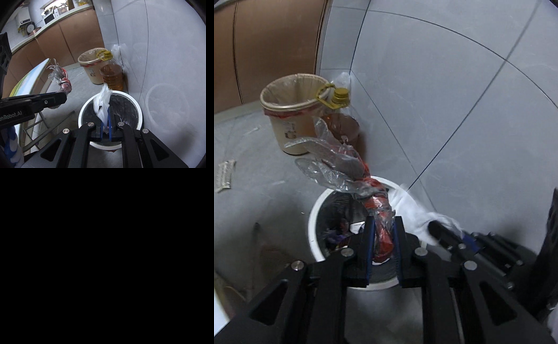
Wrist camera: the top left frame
Is the white bin at pixel x=139, y=112 out past 20 inches from the camera? Answer yes or no. Answer: No
What's the camera depth reading for the spot at pixel x=126, y=97? Answer: 12.9 inches
Under 10 inches from the camera, the spot at pixel x=112, y=88? Answer yes or no. Answer: No
Is the spot at pixel x=158, y=102 nearer the camera than the spot at pixel x=120, y=37, or is it the reverse? Answer: The spot at pixel x=158, y=102
From the camera, how far is the spot at pixel x=140, y=41? Answer: 7.2 inches
Measure the straight-line distance from the spot at pixel x=158, y=102 to the white bin at pixel x=139, y=112. Answer: 4.9 inches
